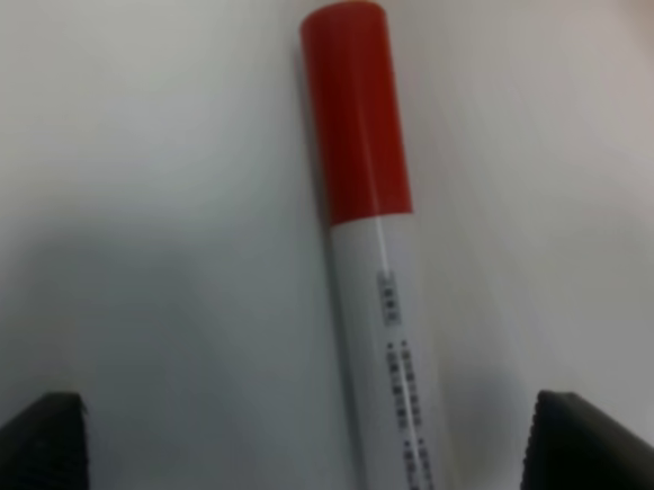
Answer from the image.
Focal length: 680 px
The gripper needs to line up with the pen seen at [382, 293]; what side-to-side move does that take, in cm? right: 1.3 centimeters
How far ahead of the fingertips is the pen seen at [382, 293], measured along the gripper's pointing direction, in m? 0.007 meters
